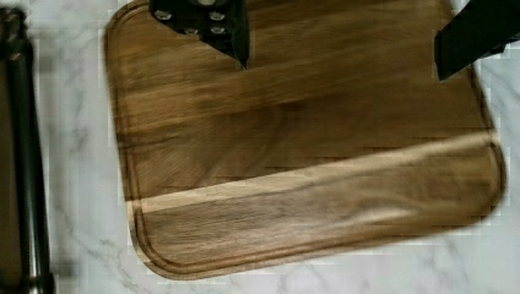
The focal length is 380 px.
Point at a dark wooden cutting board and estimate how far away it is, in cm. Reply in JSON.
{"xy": [307, 147], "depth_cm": 39.2}
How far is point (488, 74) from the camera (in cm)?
41.6
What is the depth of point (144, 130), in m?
0.401
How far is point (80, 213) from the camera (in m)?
0.403
